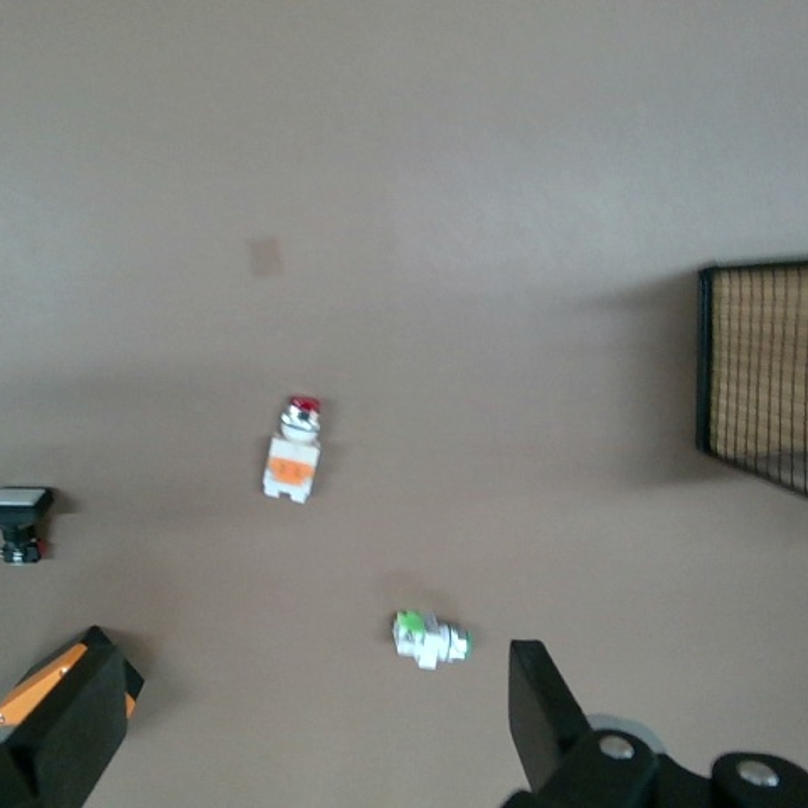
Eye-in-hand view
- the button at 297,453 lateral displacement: left: 42 millimeters
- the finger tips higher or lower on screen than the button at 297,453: lower
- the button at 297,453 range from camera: 515 millimeters
